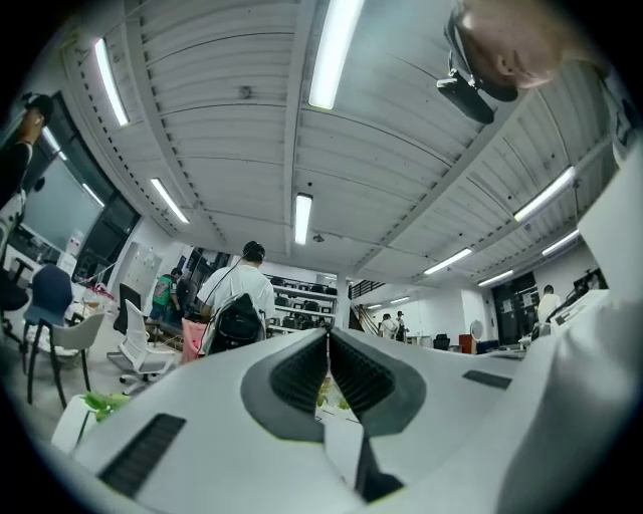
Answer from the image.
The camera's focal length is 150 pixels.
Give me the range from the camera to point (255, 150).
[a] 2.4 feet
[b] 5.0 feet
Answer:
[b]
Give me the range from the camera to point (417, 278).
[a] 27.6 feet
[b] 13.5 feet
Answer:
[b]
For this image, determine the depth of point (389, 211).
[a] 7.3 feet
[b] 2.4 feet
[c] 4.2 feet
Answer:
[a]
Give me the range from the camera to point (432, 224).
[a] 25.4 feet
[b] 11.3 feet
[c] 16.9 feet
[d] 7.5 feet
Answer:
[d]
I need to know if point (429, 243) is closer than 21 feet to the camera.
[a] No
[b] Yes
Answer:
[b]
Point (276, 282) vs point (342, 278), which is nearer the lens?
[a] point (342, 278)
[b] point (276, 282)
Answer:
[b]
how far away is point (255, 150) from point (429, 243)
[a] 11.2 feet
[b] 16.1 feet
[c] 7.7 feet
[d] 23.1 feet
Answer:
[a]
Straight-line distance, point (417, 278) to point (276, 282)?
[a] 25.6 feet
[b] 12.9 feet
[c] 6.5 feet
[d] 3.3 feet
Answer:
[b]
